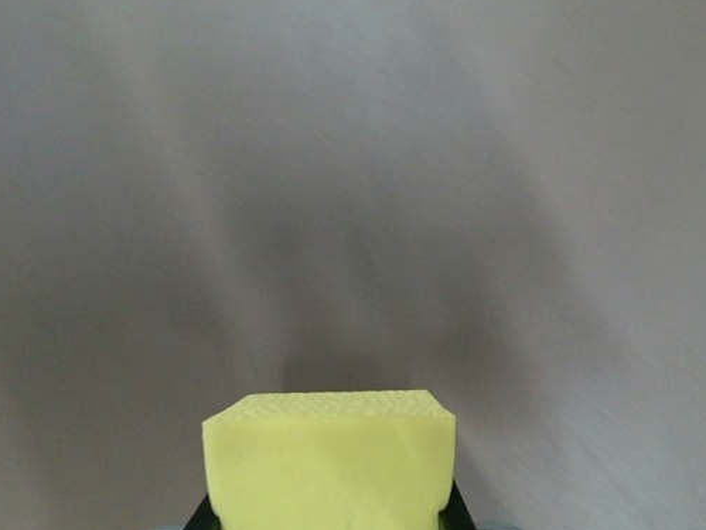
- I'm trying to figure out how much farther back the spot at <47, 192> is than the spot at <576, 92>. Any idea (millimetres)? Tell me briefly.
- The gap is 55 mm.
- What's the depth to the spot at <638, 147> (millimetres)? Tell me briefly.
- It's about 210 mm away.
- How far back from the lens is the spot at <394, 324> (millimetres)? Tell me briefly.
- Around 224 mm.
- Give me the range from the camera to the spot at <348, 240>. Use millimetres. Tell me briefly.
- I'd estimate 233 mm.
- Is the spot at <500, 54> less than 160 mm away from where the picture was taken?
- Nope
